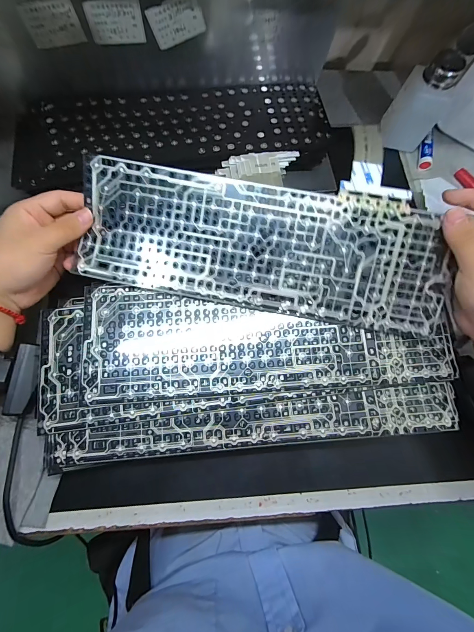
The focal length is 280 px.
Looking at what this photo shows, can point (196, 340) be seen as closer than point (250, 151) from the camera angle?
Yes

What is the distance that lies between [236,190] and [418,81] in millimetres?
302

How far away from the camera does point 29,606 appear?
46.8 cm

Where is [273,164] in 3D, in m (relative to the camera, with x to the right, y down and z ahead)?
(0.046, -0.194, 0.365)

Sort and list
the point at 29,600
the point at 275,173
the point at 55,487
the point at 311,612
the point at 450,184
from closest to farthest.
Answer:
1. the point at 311,612
2. the point at 55,487
3. the point at 275,173
4. the point at 450,184
5. the point at 29,600

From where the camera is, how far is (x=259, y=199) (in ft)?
0.911

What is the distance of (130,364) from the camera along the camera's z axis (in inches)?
10.59

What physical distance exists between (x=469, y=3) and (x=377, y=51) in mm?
121

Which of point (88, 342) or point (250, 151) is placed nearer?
point (88, 342)

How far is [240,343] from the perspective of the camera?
0.932 feet

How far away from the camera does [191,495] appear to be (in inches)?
10.48

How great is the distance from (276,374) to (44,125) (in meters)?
0.436

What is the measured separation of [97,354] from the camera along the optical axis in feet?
0.882

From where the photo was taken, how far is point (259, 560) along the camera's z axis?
26.7 centimetres

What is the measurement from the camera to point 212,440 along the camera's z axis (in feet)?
0.855

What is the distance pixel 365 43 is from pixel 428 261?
447 mm

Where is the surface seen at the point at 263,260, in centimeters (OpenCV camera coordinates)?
(2.6, -5.6, 28.6)

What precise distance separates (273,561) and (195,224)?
1.089ft

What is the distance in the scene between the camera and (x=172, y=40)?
34.5 centimetres

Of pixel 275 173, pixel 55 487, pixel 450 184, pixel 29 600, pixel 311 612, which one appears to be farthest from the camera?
pixel 29 600

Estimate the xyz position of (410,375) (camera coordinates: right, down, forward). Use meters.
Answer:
(0.174, 0.060, 0.291)

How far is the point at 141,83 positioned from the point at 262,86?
0.172 m

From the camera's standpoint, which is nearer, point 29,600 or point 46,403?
point 46,403
